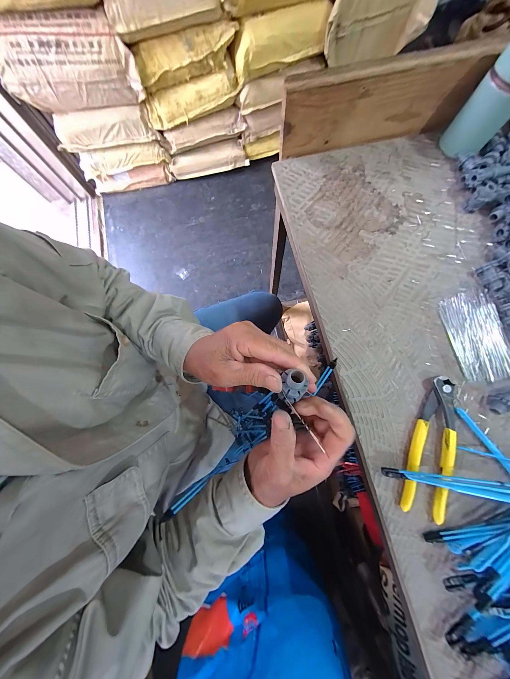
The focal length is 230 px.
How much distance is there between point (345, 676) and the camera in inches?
15.10

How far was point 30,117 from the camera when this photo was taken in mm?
898

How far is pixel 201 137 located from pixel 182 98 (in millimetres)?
152

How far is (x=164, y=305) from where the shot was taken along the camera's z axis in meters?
0.271

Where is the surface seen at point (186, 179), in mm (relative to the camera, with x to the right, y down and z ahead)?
(-382, -889, 1257)

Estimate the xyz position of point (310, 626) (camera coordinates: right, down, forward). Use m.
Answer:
(0.103, 0.530, 0.417)

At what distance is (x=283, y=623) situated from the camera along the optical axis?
1.336 feet

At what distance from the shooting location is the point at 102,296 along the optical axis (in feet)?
0.798

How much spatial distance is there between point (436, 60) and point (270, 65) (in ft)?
3.219

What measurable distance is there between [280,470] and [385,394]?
0.190m

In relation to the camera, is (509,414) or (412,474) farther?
(509,414)

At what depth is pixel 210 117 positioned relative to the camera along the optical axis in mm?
1032

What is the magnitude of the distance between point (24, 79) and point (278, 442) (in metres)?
1.407

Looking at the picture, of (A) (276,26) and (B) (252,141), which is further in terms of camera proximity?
(B) (252,141)

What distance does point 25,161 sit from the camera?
102.5cm

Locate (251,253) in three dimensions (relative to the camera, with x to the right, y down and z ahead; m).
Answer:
(-0.017, -0.445, 1.167)

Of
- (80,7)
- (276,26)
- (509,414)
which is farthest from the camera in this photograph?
(276,26)

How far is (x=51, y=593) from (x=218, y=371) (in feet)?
0.593

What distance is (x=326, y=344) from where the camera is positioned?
32.0 centimetres

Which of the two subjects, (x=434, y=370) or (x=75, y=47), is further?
(x=75, y=47)

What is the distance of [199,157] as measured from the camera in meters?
1.174

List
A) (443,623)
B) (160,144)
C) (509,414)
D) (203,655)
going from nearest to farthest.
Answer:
(443,623), (509,414), (203,655), (160,144)

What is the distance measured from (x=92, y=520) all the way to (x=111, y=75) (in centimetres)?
137.2
